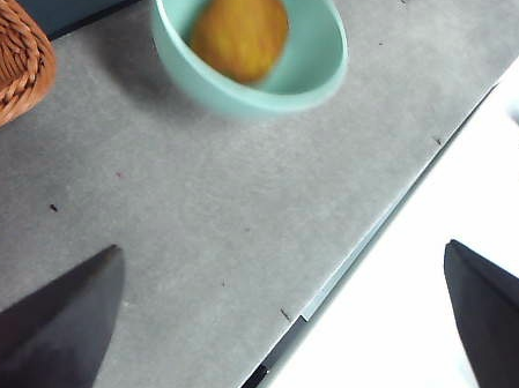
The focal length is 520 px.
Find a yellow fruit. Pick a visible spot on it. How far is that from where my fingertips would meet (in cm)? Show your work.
Where the fingertips would meet: pixel (290, 257), depth: about 12.3 cm
Yellow fruit: pixel (239, 31), depth: about 34.0 cm
Forward = object depth - fingertip depth = 34.0 - 12.3 = 21.7 cm
Right of the fingertips: about -3.1 cm
Down from the fingertips: about -9.4 cm
Total distance = sqrt(forward^2 + right^2 + down^2) = sqrt(21.7^2 + (-3.1)^2 + (-9.4)^2) = 23.9 cm
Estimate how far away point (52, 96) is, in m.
0.343
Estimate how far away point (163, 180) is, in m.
0.349
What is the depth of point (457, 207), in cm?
44.7
